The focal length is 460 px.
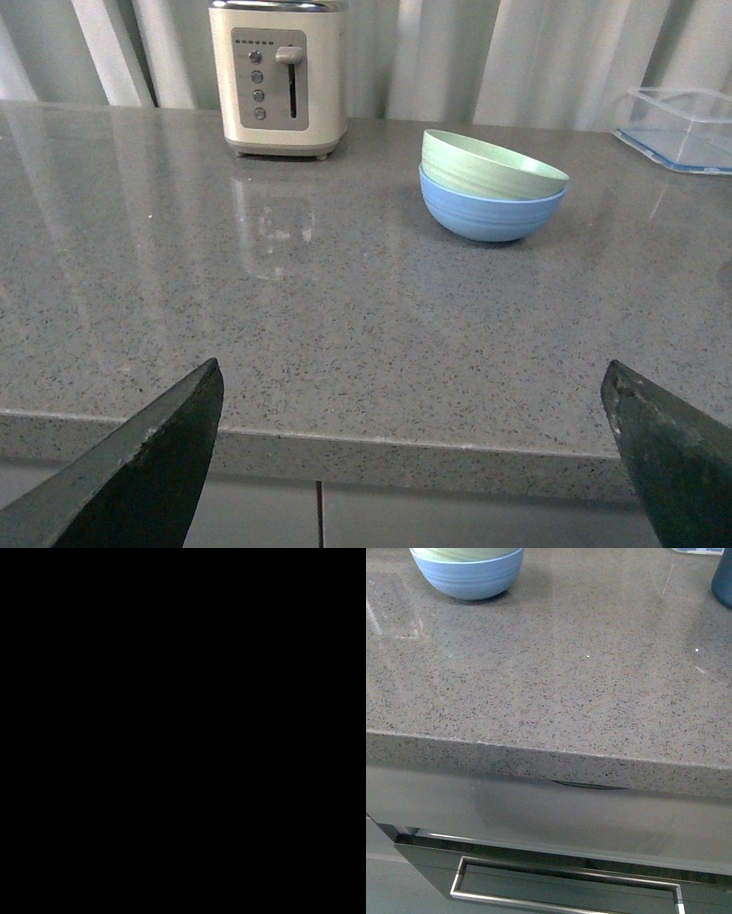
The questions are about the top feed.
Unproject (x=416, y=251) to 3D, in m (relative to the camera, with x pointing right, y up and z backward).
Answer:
(0.045, 0.027, -0.404)

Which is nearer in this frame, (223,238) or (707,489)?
(707,489)

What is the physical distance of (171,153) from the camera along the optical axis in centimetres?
60.7

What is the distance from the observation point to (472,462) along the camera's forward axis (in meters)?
0.24

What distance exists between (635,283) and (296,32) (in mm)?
424

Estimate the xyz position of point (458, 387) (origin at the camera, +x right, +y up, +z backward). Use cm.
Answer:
(5.5, -6.3, -26.8)

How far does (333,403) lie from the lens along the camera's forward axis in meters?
0.26

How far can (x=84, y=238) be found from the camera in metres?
0.40

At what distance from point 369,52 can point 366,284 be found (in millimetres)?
560

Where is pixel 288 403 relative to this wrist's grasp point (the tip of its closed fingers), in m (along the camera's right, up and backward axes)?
(-0.052, -0.047, -0.152)

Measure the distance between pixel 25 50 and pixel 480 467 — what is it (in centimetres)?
97.6

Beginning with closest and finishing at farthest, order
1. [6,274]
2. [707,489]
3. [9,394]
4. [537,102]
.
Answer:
[707,489] < [9,394] < [6,274] < [537,102]

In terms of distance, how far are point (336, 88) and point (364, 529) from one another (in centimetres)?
47.3

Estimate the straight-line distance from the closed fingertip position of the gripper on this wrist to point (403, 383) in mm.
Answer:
173

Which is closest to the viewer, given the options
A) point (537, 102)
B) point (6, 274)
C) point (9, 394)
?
point (9, 394)

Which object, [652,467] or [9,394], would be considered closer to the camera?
[652,467]

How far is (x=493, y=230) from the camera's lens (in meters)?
0.39

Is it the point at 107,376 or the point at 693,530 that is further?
the point at 107,376

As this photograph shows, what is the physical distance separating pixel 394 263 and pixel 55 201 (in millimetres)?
361

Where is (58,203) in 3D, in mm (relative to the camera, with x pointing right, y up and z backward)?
(-317, 81, -467)

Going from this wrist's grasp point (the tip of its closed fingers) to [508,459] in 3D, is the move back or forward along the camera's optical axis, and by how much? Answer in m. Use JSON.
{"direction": "forward", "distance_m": 0.135}

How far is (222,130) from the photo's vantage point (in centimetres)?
70.1

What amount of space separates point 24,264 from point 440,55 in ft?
2.13

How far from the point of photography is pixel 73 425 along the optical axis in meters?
0.24

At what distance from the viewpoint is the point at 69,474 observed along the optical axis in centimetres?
6.5

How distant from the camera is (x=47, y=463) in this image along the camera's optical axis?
0.26m

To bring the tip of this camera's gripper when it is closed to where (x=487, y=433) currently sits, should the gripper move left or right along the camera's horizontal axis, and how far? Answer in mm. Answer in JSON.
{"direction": "right", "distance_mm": 56}
